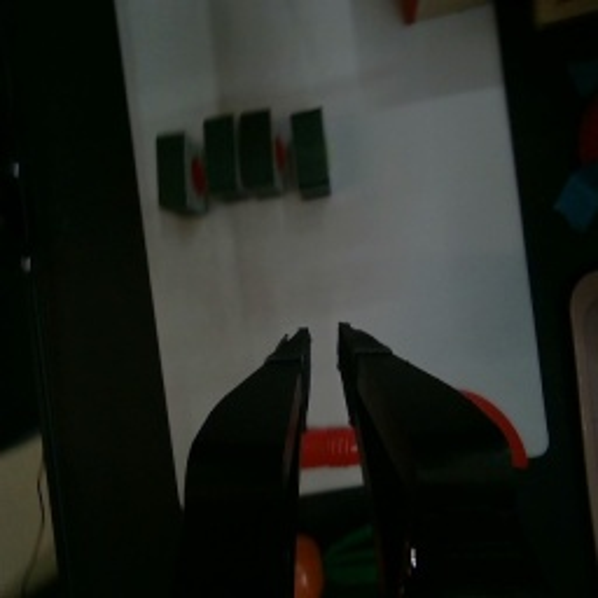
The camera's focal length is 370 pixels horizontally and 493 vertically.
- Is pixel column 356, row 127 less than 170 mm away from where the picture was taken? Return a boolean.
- False
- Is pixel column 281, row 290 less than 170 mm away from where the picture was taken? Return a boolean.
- False
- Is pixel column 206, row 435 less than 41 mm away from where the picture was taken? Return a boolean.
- False
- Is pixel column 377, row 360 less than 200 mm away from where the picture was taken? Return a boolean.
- True
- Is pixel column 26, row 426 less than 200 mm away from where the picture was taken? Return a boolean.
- False
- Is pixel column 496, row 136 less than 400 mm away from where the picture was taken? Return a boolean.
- True
